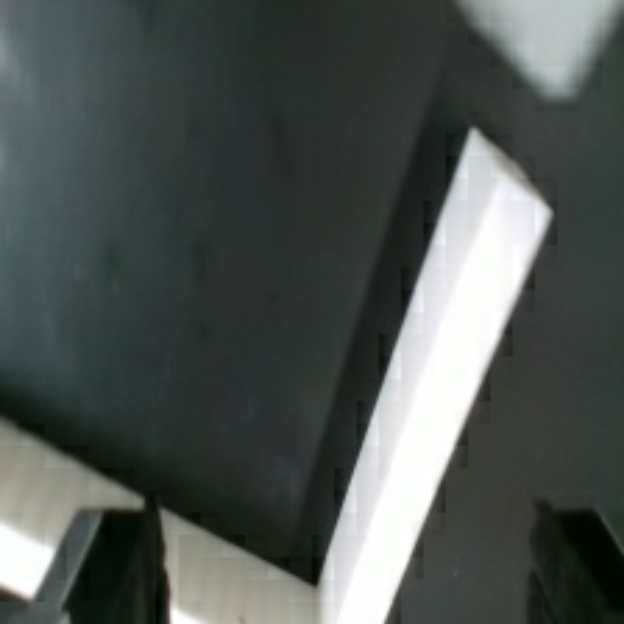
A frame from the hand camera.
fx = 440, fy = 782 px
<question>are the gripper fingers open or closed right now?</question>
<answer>open, spread apart</answer>
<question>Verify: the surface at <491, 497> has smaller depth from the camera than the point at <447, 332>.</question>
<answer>no</answer>
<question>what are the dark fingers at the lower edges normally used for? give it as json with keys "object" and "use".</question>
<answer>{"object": "gripper fingers", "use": "grasping and holding things"}</answer>
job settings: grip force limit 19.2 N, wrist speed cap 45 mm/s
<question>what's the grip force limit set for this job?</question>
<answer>19.2 N</answer>
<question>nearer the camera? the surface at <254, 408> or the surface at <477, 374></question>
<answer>the surface at <477, 374></answer>
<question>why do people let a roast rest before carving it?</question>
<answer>resting helps the meat hold on to its juices, so less runs out when you slice it.</answer>
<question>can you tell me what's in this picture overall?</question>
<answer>it's a slightly blurry close-up of a dark, smooth surface with pale straight-edged pieces on it. a long white bar runs diagonally and meets another pale strip near the bottom, and a white shape pokes in at the top right. dark gripper fingers show at the lower left and lower right.</answer>
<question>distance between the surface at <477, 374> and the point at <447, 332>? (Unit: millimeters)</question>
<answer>16 mm</answer>
